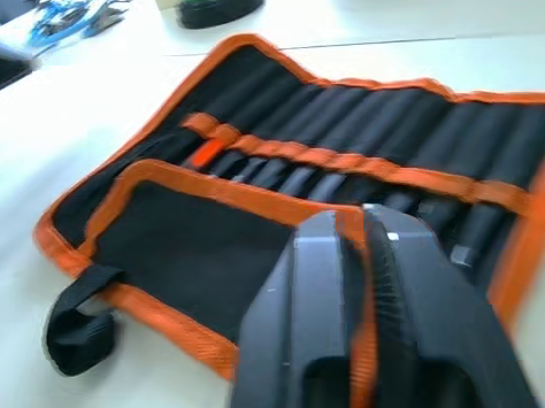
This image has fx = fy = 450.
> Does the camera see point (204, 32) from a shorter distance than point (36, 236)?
nope
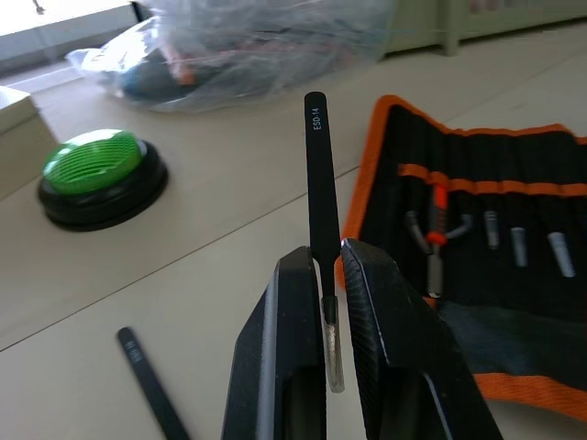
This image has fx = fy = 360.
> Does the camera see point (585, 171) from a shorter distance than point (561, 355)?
nope
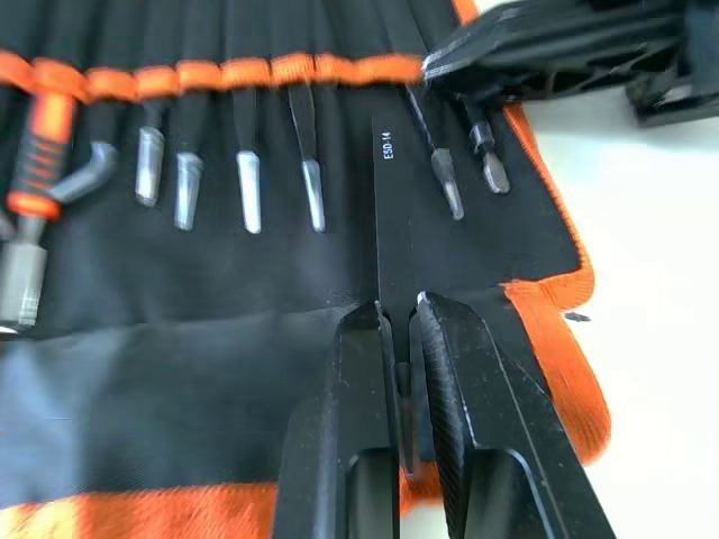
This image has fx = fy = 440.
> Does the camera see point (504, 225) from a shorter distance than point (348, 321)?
nope
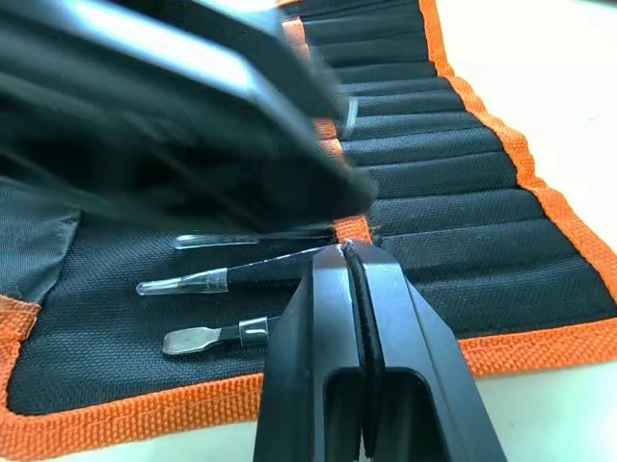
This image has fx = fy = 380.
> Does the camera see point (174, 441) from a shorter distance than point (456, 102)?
yep
